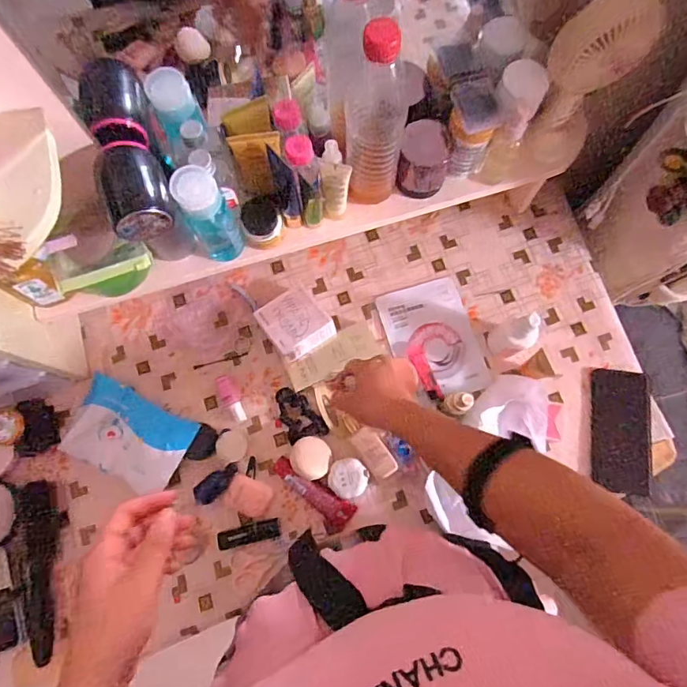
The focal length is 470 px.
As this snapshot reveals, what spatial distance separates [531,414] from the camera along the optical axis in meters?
0.605

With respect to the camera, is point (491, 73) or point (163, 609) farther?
point (163, 609)

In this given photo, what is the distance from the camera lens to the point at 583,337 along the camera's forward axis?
0.670 metres

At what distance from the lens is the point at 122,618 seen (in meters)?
0.301

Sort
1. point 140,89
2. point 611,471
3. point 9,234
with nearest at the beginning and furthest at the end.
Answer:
point 9,234, point 140,89, point 611,471

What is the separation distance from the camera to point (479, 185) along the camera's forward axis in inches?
24.98

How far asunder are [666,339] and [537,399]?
46.4 centimetres

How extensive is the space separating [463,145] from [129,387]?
0.531 meters

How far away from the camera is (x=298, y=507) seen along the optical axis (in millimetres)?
608

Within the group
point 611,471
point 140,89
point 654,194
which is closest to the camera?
point 140,89

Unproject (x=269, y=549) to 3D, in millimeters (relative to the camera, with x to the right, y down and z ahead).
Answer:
(-94, 262, 599)

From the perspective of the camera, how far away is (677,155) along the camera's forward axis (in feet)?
1.707

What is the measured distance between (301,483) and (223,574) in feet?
0.481

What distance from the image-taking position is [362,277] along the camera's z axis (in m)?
0.688

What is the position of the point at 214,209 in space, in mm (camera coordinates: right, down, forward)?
(-132, -137, 484)

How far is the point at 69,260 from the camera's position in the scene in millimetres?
522

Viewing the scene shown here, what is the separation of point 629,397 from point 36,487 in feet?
2.609

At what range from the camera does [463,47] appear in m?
0.537

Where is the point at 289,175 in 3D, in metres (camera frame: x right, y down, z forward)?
(-0.060, -0.187, 0.528)

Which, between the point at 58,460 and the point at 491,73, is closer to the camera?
the point at 491,73

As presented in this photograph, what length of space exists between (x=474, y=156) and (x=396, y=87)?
0.157 metres

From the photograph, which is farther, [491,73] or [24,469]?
[24,469]

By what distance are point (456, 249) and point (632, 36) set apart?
305 mm
